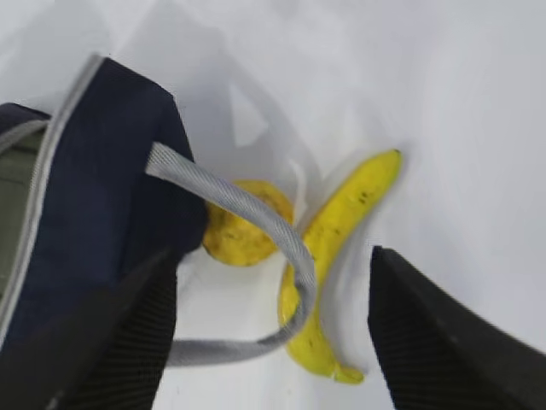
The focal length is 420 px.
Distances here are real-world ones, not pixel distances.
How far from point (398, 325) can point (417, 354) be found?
0.034ft

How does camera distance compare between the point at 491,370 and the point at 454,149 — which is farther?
the point at 454,149

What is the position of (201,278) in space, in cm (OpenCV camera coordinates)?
(-5.8, 7.1, 33.4)

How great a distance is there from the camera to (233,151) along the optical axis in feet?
1.090

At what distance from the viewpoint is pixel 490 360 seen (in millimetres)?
69

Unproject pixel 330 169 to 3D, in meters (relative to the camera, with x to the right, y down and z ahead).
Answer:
(0.042, -0.015, 0.316)

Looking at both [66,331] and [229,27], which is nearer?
[66,331]

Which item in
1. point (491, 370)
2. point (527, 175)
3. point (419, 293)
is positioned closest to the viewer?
point (491, 370)

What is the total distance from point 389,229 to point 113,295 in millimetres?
247

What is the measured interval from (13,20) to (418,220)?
0.386 metres

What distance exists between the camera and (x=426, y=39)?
0.997ft

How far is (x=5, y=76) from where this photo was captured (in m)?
0.372

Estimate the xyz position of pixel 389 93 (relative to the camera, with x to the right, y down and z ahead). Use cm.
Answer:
(8.4, -7.0, 30.9)

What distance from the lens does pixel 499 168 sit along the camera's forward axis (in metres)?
0.293

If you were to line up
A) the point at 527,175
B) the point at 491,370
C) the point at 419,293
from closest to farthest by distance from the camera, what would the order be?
the point at 491,370 < the point at 419,293 < the point at 527,175

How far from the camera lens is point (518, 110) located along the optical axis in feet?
0.954

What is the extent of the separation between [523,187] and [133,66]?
312 millimetres

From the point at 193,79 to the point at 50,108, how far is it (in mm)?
131

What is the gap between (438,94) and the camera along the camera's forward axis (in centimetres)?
30.2

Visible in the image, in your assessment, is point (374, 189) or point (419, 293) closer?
point (419, 293)

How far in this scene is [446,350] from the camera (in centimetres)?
7.3

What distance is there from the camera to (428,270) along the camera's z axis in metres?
0.301
